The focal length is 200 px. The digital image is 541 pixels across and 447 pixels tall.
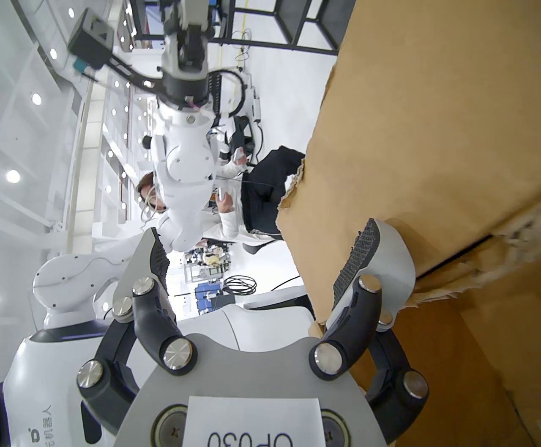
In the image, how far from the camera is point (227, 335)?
0.439 metres

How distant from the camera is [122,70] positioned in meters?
0.225

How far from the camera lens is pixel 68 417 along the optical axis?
0.276 m

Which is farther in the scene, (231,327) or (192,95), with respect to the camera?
(231,327)

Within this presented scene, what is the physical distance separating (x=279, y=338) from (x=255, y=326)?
5.7 cm

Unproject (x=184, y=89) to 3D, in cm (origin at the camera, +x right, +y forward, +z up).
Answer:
(-8.7, 24.4, 15.9)

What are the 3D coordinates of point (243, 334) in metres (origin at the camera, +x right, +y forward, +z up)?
(-0.028, 0.437, -0.248)

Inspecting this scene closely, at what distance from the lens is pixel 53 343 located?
1.061ft

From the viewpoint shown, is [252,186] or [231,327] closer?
[231,327]

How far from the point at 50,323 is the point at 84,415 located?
0.184 m

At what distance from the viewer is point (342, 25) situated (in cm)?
98.6

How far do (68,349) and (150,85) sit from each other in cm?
43.1

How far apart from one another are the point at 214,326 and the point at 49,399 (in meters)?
0.284

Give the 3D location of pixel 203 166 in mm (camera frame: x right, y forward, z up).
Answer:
(-92, 347, 89)

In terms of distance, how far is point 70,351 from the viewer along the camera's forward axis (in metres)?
0.321

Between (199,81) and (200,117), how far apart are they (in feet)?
0.154

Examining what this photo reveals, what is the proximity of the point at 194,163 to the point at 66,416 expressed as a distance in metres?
0.434

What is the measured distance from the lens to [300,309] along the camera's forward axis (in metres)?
0.484

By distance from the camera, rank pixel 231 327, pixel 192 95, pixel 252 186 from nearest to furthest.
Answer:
pixel 192 95 < pixel 231 327 < pixel 252 186

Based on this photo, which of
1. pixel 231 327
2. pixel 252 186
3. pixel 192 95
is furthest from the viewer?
pixel 252 186

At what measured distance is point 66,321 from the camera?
0.382m

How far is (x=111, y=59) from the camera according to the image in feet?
0.684
